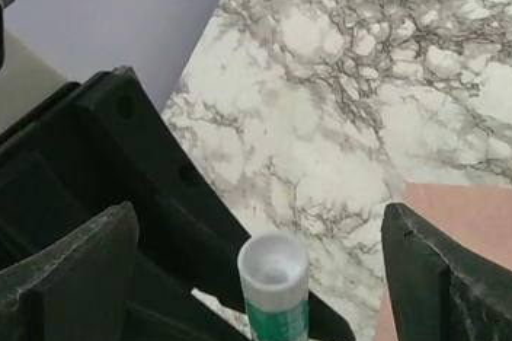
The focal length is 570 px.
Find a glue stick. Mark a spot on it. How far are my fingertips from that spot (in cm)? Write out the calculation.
Where the fingertips would meet: pixel (257, 216), depth ≈ 14.9 cm
Glue stick: pixel (272, 267), depth ≈ 16.9 cm
Forward = object depth − fingertip depth = 16.9 − 14.9 = 2.0 cm
Right of the fingertips ≈ 0.4 cm
Down from the fingertips ≈ 1.8 cm
Distance = √(forward² + right² + down²) = √(2.0² + 0.4² + 1.8²) = 2.7 cm
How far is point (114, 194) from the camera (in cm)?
20.2
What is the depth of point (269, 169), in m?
0.578
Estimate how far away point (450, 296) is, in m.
0.089
